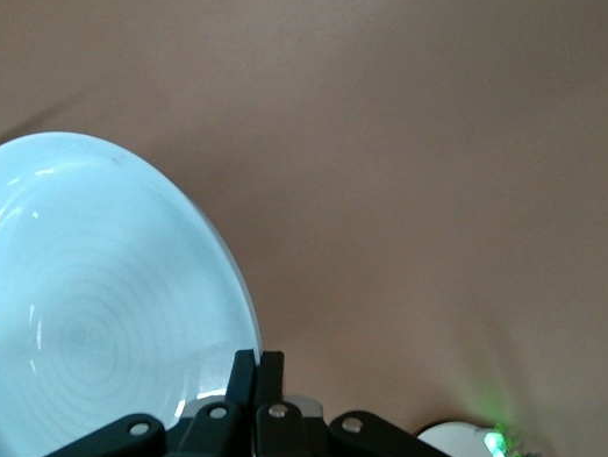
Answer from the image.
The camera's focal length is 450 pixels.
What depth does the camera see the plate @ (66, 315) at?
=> About 7.3in
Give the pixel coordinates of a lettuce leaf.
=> I don't see any lettuce leaf in this image.
